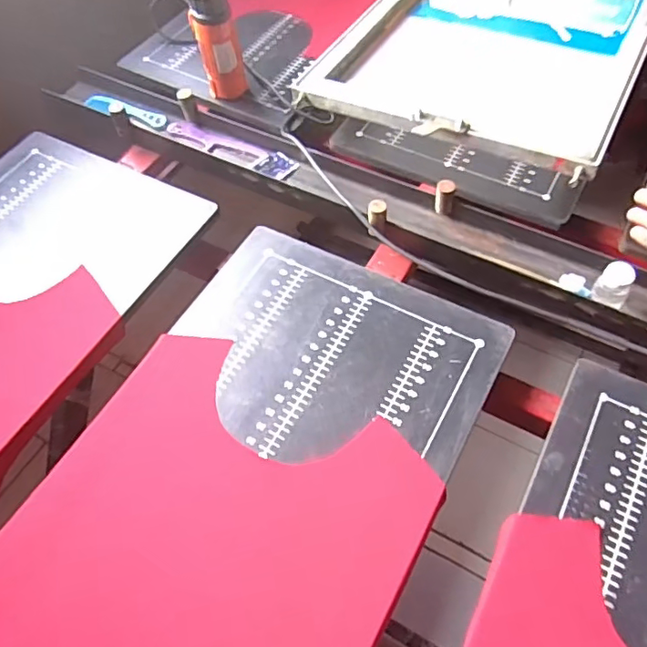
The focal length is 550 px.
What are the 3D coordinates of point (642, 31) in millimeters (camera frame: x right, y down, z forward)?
(540, -494, 886)

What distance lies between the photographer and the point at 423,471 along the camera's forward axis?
0.604 metres

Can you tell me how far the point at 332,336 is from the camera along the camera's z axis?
2.346 feet

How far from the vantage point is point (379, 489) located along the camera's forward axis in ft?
1.974

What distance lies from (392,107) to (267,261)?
30.8cm

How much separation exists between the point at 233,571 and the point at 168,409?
202 mm

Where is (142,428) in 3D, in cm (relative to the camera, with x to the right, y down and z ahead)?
(-21.3, 12.5, 67.2)

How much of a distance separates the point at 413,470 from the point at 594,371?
25.2 cm

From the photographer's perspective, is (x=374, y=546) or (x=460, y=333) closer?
(x=374, y=546)

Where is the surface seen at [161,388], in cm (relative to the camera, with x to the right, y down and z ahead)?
(-19.8, 8.0, 69.6)

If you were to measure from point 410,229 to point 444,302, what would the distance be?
117mm

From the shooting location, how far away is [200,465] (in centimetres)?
64.9

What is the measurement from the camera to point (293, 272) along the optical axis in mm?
774

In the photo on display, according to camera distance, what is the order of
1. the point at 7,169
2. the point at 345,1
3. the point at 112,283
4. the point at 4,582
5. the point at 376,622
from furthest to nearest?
the point at 345,1, the point at 7,169, the point at 112,283, the point at 4,582, the point at 376,622

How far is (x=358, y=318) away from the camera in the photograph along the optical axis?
72.8 cm

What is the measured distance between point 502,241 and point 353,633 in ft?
1.748

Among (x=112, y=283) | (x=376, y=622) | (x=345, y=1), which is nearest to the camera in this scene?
(x=376, y=622)

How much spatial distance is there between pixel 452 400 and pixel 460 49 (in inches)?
25.71

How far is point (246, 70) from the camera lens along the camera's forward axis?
1.048 metres

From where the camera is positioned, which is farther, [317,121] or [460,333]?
[317,121]

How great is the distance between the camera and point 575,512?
0.568 meters

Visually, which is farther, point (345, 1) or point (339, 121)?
point (345, 1)

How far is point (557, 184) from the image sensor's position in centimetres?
81.2
